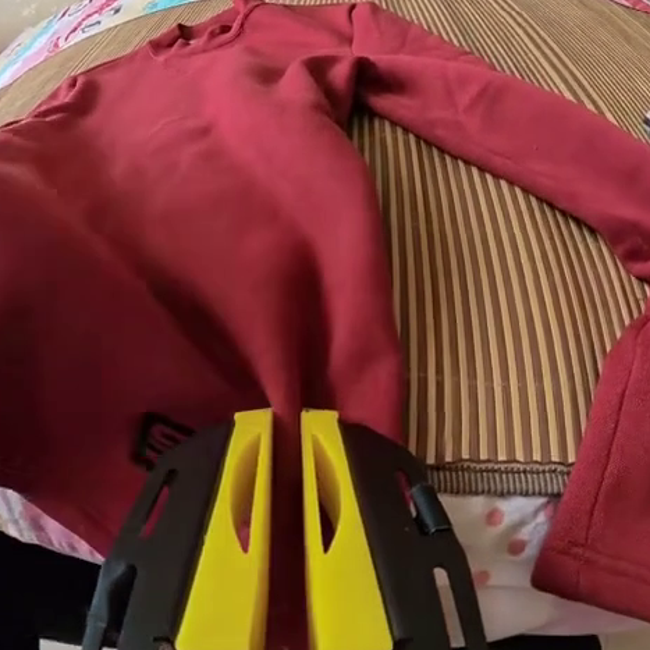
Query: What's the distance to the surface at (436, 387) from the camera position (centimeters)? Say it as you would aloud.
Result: Nineteen centimetres
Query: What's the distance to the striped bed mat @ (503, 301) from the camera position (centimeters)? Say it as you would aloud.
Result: Twenty-one centimetres
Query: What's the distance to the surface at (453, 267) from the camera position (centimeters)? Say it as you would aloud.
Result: Twenty-three centimetres
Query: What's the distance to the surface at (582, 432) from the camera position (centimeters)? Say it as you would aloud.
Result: Seventeen centimetres
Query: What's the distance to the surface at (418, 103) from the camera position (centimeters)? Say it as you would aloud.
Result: Thirty centimetres
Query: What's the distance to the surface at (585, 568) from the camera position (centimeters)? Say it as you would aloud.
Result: Twelve centimetres
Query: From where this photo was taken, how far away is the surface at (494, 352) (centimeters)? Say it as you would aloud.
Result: Twenty centimetres
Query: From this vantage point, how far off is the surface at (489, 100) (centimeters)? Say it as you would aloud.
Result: Twenty-eight centimetres
